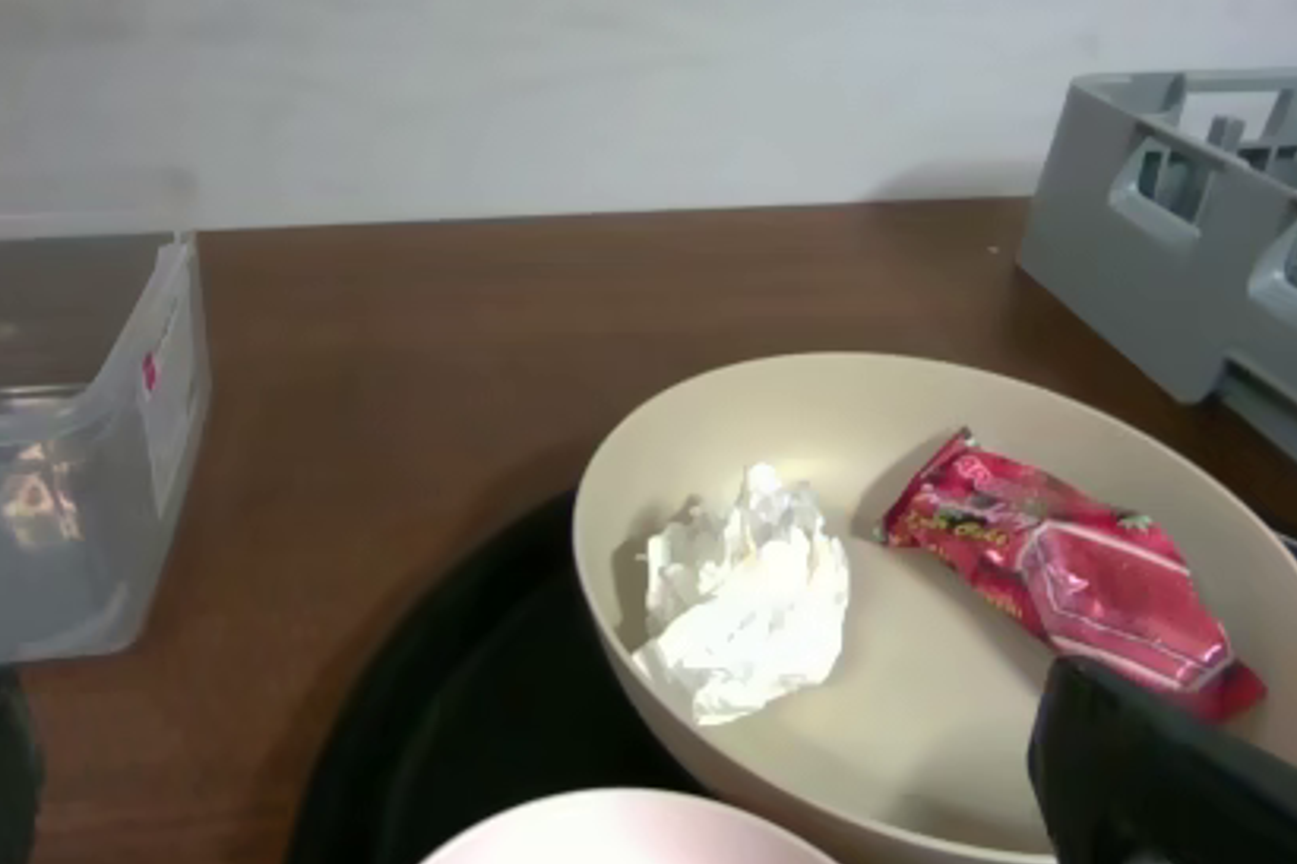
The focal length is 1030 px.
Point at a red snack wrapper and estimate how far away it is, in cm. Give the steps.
Pixel: (1064, 558)
Edge pixels: (1053, 646), (1121, 510)
Apparent span = √((1121 − 1053)² + (646 − 510)²) = 152 px
True span ≈ 4.8 cm
Distance = focal length × true span / apparent span = 1030 × 4.8 / 152 = 32.5 cm
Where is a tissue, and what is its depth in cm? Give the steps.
Pixel: (748, 568)
Edge pixels: (683, 509), (788, 690)
Apparent span = √((788 − 683)² + (690 − 509)²) = 209 px
True span ≈ 6.1 cm
Distance = focal length × true span / apparent span = 1030 × 6.1 / 209 = 30.1 cm
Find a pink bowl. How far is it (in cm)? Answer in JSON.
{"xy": [593, 856], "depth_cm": 22.4}
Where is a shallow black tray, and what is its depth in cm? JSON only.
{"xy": [488, 720], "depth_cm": 29.9}
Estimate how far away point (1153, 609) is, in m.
0.293
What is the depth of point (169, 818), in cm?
27.5
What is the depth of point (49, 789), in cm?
28.3
